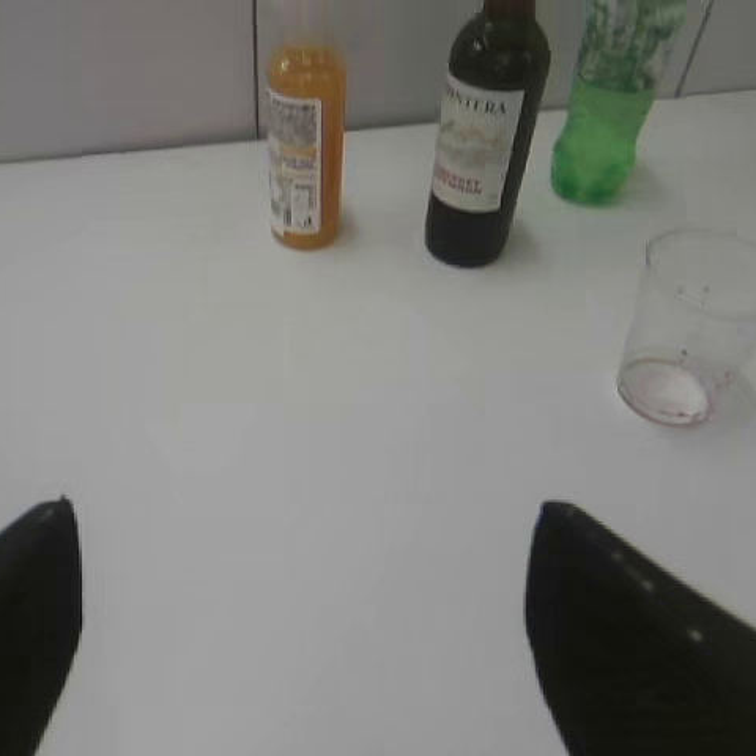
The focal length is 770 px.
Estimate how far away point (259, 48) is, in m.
0.620
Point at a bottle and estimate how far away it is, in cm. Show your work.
Location: (498, 63)
Edge pixels: (441, 124), (530, 139)
Apparent size = √((530 − 441)² + (139 − 124)²) = 90 px
Real size ≈ 5.4 cm
Depth = focal length × real size / apparent size = 770 × 5.4 / 90 = 46.2 cm
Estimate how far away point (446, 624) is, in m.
0.346
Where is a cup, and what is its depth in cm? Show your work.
Location: (687, 274)
Edge pixels: (683, 425), (727, 233)
Apparent size = √((727 − 683)² + (425 − 233)²) = 197 px
Real size ≈ 10.8 cm
Depth = focal length × real size / apparent size = 770 × 10.8 / 197 = 42.2 cm
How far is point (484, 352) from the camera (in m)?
0.483
